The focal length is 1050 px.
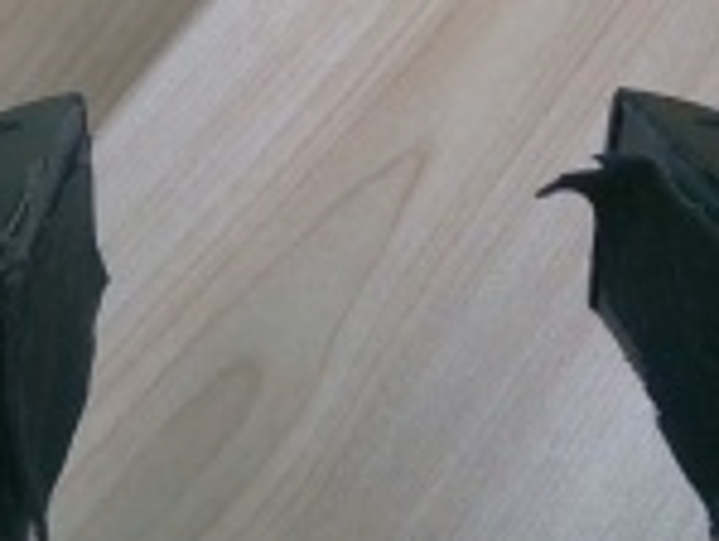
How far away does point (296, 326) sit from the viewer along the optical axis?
17.9 centimetres

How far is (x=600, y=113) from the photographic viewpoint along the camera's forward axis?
195 mm

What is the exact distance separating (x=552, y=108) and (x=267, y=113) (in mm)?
52

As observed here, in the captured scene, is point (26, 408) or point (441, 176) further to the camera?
point (441, 176)

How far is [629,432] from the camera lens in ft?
0.602

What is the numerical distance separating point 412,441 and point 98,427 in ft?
0.170

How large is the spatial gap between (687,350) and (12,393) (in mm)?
57

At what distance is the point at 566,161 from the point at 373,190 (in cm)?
3.6

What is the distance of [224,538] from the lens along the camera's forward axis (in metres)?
0.170

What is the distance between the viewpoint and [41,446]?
8.4 centimetres

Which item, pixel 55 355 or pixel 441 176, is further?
pixel 441 176

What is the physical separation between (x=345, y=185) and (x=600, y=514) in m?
0.069

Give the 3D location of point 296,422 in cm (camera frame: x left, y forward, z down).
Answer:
(1.1, 17.5, 2.5)

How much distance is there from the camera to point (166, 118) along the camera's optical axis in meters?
0.183

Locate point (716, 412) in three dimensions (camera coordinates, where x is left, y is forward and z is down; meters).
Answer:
(-0.029, 0.089, 0.011)

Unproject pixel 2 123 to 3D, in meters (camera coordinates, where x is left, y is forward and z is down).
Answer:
(0.036, 0.101, -0.015)

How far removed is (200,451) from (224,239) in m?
0.036

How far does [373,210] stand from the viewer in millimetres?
185

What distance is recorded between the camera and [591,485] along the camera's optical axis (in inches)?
7.10

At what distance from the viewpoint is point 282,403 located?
176mm
